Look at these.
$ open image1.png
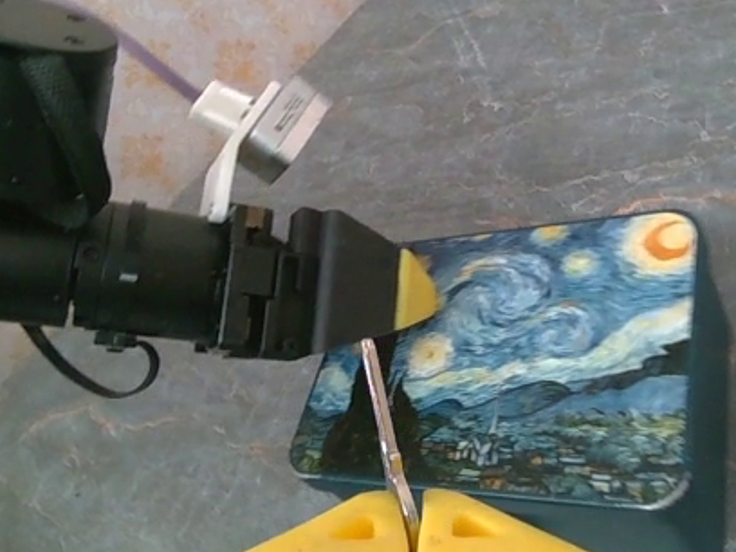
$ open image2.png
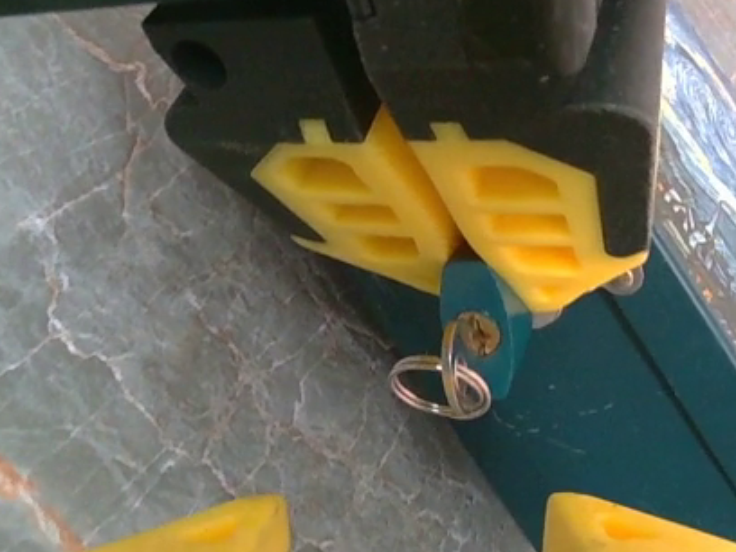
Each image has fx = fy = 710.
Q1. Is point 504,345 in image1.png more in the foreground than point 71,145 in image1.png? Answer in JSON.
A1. {"answer": false}

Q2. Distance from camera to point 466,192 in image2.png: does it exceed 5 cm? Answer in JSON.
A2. {"answer": true}

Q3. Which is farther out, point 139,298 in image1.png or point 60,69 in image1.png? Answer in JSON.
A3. {"answer": "point 139,298 in image1.png"}

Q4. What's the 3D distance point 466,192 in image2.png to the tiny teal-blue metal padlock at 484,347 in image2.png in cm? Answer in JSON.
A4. {"answer_cm": 3.9}

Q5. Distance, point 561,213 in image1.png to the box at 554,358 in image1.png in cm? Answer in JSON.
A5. {"answer_cm": 17.1}

